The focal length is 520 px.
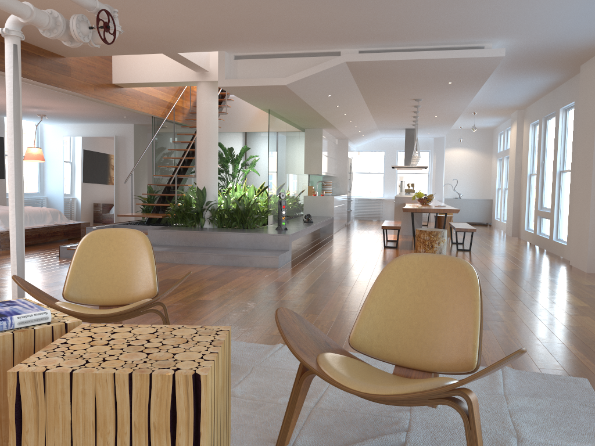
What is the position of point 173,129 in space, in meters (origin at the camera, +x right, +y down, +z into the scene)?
(-2.51, -1.90, 10.43)

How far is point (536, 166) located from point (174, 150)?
7.07 m

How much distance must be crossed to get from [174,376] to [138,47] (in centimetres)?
584

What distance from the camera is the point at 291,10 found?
494 cm

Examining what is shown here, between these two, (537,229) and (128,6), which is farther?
(537,229)

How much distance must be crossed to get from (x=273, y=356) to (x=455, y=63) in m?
4.57

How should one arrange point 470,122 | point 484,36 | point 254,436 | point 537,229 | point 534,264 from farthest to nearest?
point 470,122, point 537,229, point 534,264, point 484,36, point 254,436

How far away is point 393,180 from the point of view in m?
15.9

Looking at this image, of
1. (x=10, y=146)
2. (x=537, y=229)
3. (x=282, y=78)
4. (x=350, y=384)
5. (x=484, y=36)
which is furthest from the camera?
(x=537, y=229)

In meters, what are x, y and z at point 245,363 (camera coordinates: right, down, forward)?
(-0.30, 0.81, 2.96)

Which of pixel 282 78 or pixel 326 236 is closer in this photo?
pixel 282 78

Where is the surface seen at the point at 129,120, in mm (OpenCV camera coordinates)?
(-3552, -2165, 10880)

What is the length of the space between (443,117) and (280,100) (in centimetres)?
478

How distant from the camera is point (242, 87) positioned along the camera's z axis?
6577mm

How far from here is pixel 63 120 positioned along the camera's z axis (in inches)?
436

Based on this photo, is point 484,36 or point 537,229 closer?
point 484,36

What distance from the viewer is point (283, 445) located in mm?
2009

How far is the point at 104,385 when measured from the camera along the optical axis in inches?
55.4

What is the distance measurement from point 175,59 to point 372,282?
4.01m

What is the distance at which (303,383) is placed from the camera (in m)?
2.00

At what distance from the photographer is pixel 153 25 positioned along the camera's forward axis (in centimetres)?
546

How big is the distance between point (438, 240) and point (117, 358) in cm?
663

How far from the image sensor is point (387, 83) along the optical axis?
7.42 metres
